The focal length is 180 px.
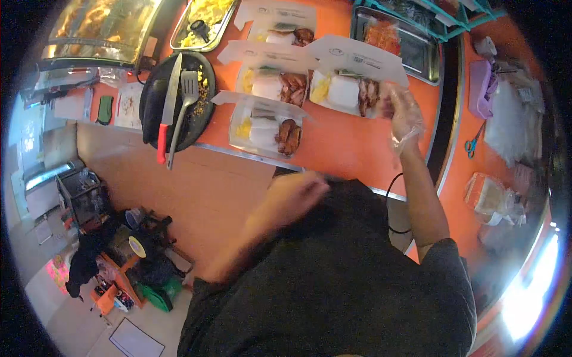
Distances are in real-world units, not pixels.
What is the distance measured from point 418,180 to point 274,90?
0.404m

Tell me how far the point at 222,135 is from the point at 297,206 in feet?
1.126

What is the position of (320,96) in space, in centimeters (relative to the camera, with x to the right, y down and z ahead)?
(9.9, -23.4, 44.9)

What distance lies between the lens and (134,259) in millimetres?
1475

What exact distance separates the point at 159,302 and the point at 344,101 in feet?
9.546

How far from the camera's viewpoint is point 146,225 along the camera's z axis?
5.553ft

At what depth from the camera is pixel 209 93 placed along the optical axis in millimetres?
455

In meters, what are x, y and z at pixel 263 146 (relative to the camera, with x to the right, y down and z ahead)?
(-0.056, -0.099, 0.493)

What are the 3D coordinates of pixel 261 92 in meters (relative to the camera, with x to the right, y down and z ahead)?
(-0.061, -0.243, 0.447)

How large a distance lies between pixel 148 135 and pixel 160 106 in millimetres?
106

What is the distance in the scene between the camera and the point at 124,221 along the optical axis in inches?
70.65

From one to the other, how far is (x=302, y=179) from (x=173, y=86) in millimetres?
493

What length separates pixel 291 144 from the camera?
46.0 centimetres

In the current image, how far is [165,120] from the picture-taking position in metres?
0.466

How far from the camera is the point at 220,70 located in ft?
1.517

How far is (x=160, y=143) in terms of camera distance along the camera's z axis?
1.585ft

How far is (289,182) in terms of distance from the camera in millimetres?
303
